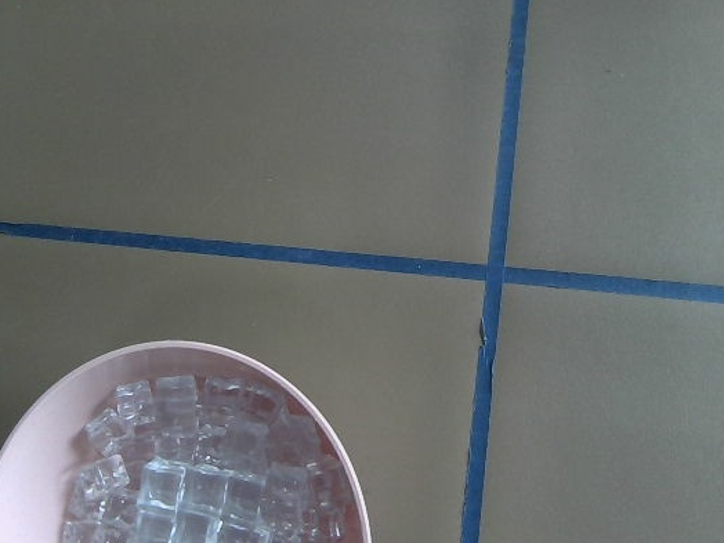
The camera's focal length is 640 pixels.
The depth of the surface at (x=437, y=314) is 0.397 m.
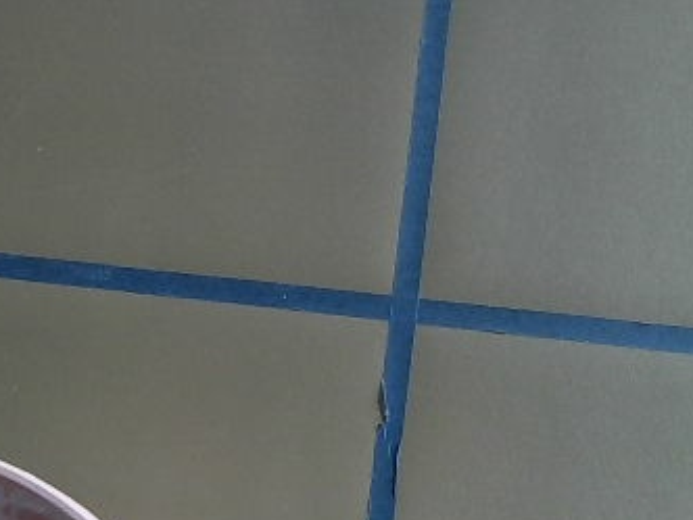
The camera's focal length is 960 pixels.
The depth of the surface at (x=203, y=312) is 0.378 m.
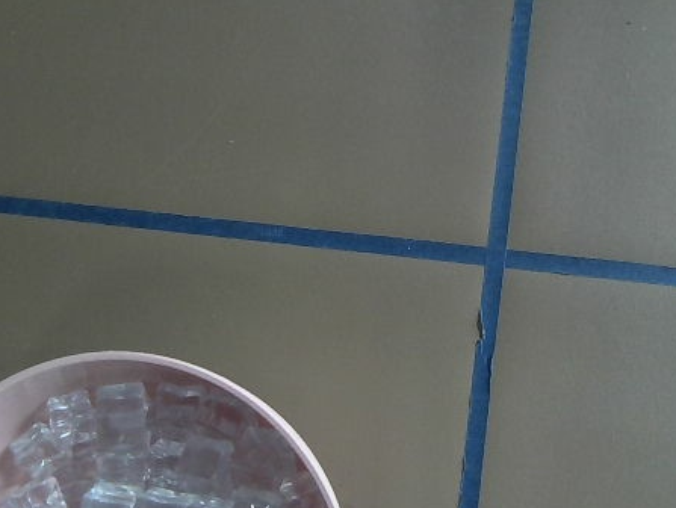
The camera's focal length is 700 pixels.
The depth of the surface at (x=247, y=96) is 0.400 m.
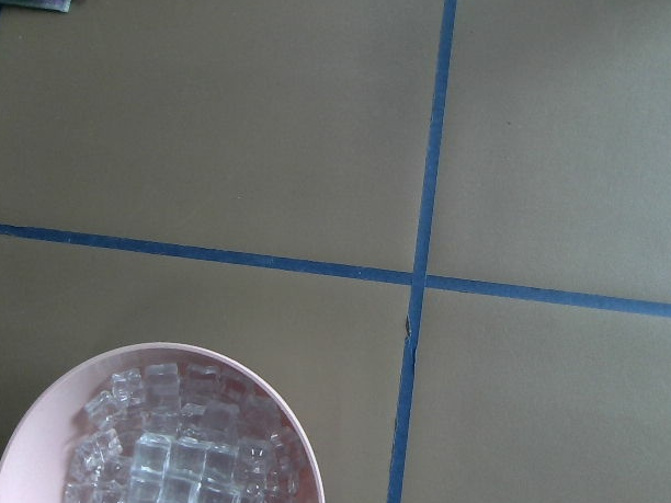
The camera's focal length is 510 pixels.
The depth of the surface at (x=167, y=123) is 0.431 m.
